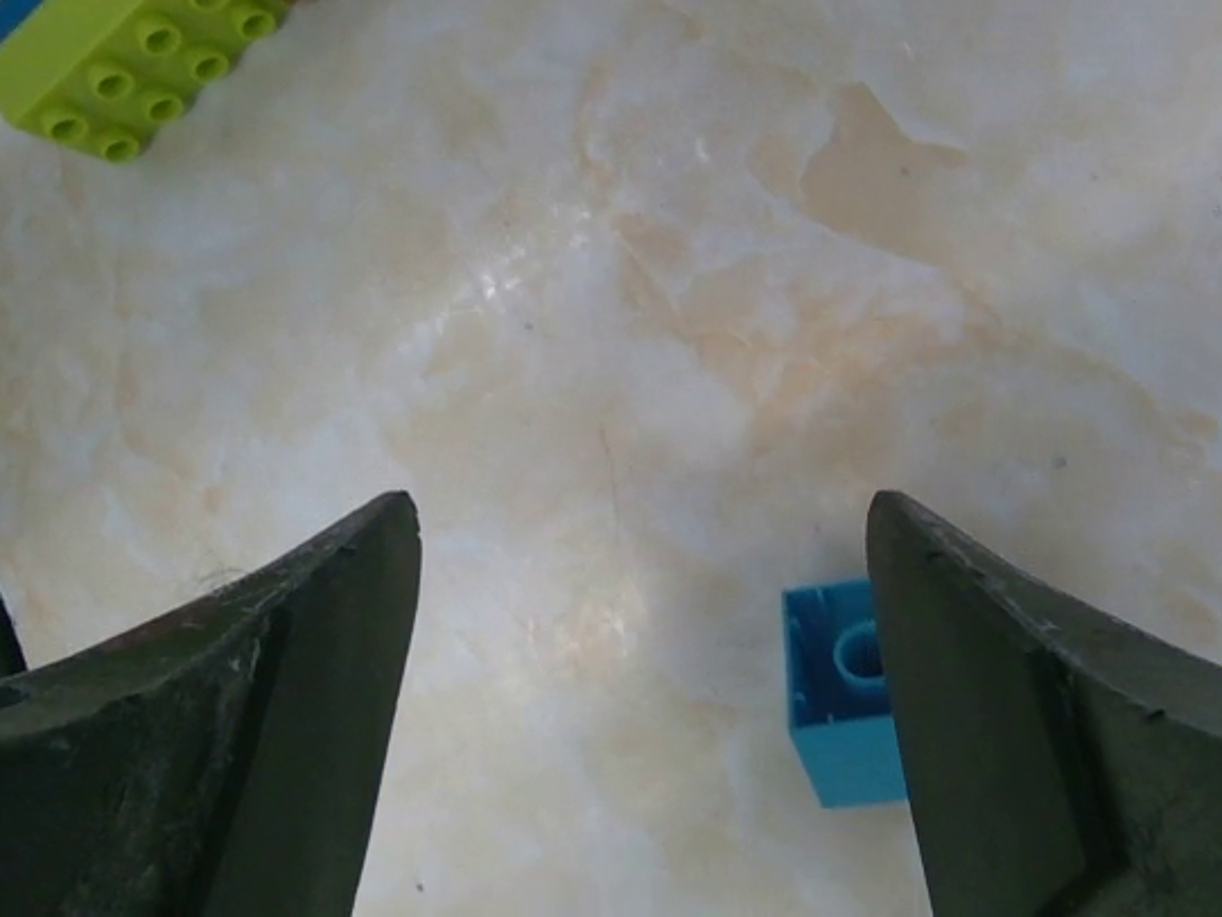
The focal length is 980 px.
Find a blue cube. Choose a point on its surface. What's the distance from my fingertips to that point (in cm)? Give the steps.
Where the fingertips would meet: pixel (643, 516), depth ≈ 14.9 cm
Blue cube: pixel (839, 714), depth ≈ 17.1 cm
Ahead = object depth − fingertip depth = 17.1 − 14.9 = 2.2 cm
Right of the fingertips ≈ 3.4 cm
Down from the fingertips ≈ 3.8 cm
Total distance = √(ahead² + right² + down²) = √(2.2² + 3.4² + 3.8²) = 5.6 cm
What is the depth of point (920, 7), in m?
0.205
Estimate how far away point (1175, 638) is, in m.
0.183
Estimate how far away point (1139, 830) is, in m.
0.066
